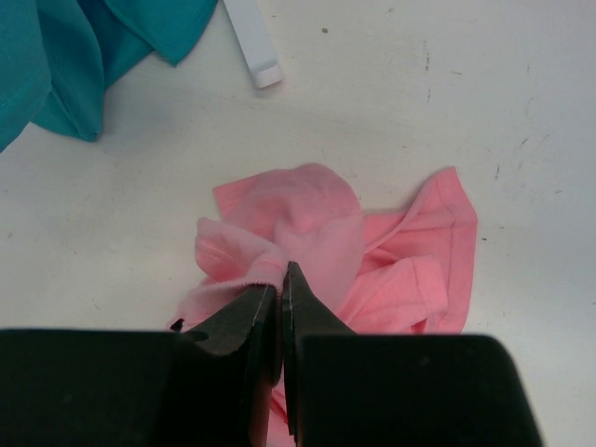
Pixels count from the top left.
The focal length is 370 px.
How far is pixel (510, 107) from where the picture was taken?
about 37.2 cm
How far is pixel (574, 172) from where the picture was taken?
about 36.5 cm
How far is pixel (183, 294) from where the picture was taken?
about 34.7 cm
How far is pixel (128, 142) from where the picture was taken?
about 36.4 cm
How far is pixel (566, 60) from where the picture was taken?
about 37.9 cm
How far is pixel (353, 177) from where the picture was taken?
about 36.2 cm
